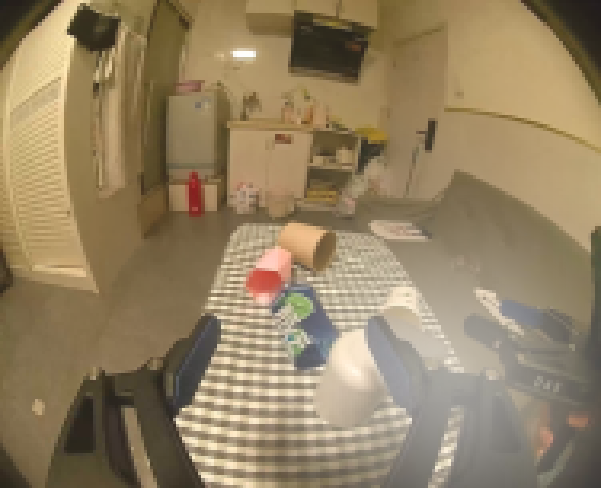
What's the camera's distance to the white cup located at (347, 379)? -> 16.0 cm
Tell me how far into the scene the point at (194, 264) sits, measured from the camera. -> 127.9 cm
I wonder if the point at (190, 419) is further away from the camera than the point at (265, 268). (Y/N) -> N
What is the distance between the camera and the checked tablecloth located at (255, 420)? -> 19.9 cm
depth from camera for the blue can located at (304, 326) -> 24.5 cm
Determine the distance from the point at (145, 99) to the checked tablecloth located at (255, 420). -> 188.0 cm
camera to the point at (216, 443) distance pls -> 16.7 cm
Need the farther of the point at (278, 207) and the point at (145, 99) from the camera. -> The point at (278, 207)
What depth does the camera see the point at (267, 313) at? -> 34.3 cm
